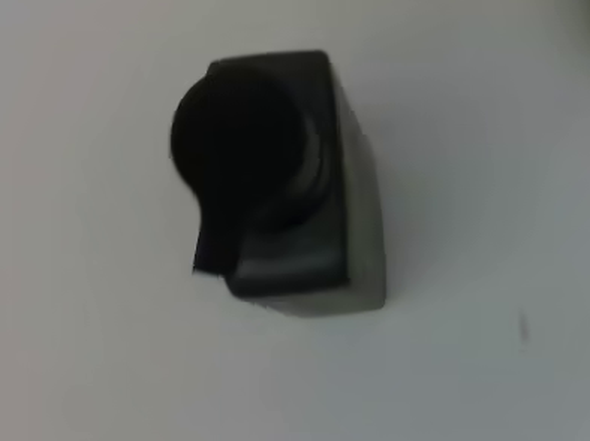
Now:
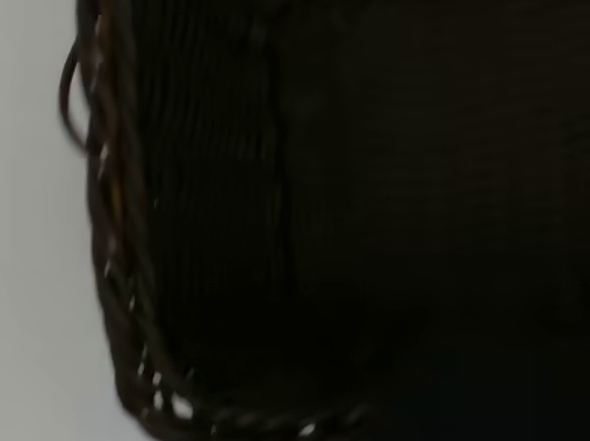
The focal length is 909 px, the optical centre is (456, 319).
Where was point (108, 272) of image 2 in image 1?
out of view
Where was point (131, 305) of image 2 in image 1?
out of view
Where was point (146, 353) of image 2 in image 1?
out of view
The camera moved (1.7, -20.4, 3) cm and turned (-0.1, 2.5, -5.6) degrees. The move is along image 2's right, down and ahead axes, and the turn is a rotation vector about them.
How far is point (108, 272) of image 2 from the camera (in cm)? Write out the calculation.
Match in image 1: out of view, so can't triangulate
Depth by eye: about 22.9 cm
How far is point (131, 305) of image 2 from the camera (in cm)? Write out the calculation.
Match in image 1: out of view, so can't triangulate
Depth by eye: about 23.0 cm
